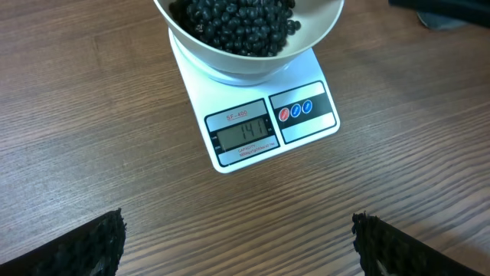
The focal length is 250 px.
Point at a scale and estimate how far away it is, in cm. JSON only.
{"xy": [266, 113], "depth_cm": 26.7}
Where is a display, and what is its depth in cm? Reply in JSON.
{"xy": [247, 131], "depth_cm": 26.3}
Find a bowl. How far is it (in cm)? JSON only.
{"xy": [317, 12], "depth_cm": 24.2}
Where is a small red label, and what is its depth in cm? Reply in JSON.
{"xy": [285, 111], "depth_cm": 27.2}
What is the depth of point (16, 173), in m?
0.24
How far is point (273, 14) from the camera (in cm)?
24.9
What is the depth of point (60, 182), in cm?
24.2
